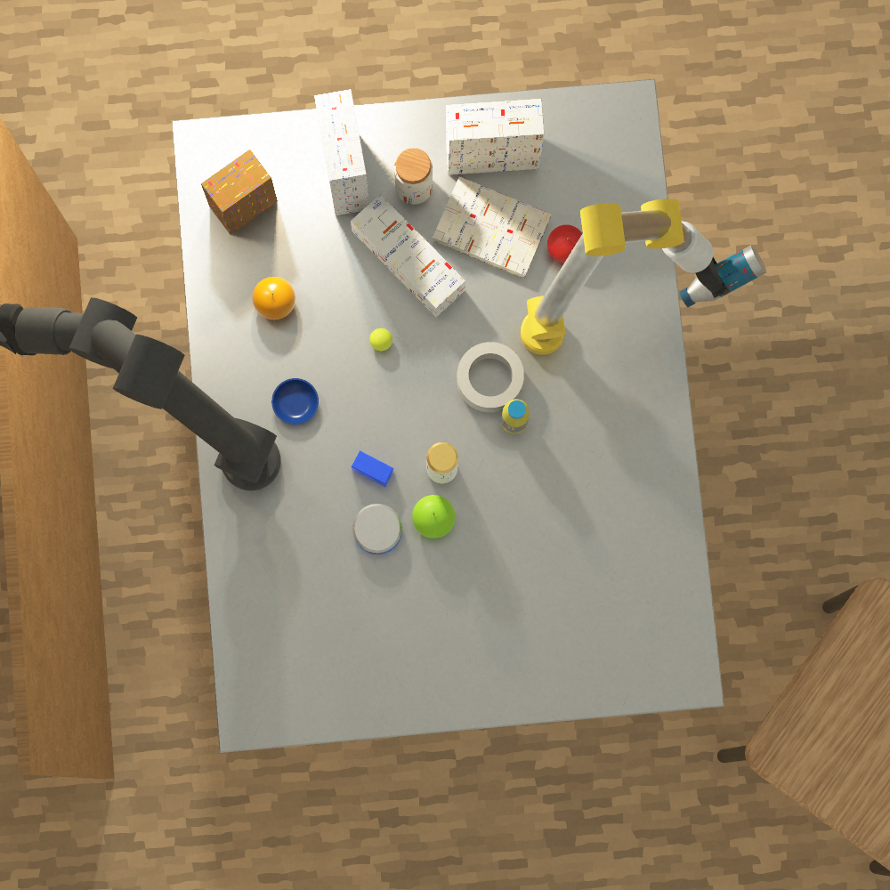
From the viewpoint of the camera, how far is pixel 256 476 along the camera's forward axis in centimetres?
376.7

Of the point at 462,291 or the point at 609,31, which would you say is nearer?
the point at 462,291

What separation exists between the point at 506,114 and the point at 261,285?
518mm

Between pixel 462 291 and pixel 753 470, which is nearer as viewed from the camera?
pixel 462 291

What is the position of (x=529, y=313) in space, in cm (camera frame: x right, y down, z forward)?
(14.2, -22.2, 381.1)

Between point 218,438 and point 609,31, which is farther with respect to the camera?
point 609,31

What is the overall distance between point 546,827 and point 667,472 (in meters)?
1.024

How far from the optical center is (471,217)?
3.955 m

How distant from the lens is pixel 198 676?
4.647 meters

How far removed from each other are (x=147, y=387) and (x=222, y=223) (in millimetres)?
760

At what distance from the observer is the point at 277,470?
3.878 m

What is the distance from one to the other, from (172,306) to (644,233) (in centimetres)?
167.7

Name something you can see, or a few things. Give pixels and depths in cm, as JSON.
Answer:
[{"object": "block", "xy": [372, 468], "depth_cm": 387.0}, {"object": "ball", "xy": [381, 339], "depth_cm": 390.6}]

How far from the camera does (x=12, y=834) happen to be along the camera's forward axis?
4595 mm

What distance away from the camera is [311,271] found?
13.008 feet

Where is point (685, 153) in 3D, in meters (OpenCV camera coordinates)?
(0.516, -0.624, 4.825)

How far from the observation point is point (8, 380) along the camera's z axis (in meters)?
3.772

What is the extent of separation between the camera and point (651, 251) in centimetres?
397.4
